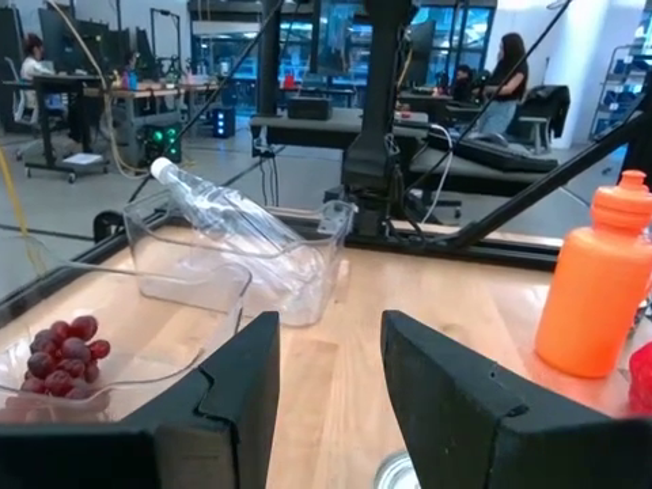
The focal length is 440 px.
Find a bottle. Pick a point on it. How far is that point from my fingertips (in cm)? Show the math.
Where the fingertips would meet: at (329, 326), depth ≈ 11.0 cm
Bottle: at (603, 279), depth ≈ 38.8 cm
Forward = object depth - fingertip depth = 38.8 - 11.0 = 27.8 cm
Right of the fingertips ≈ 27.0 cm
Down from the fingertips ≈ 0.7 cm
Total distance = √(forward² + right² + down²) = √(27.8² + 27.0² + 0.7²) = 38.8 cm
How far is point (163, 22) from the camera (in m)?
5.080
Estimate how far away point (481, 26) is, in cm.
414.0
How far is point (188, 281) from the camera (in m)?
0.541
